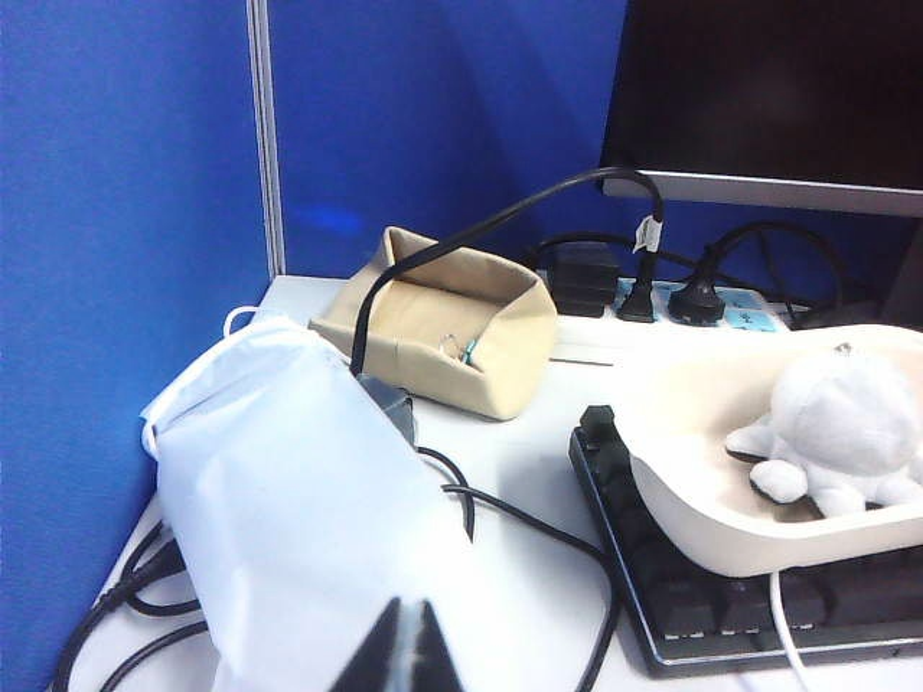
The horizontal offset in the image from the tool tip to the white bag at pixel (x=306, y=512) is 5.5 centimetres left.
The z-distance from the camera to the white bag is 24.6 centimetres.
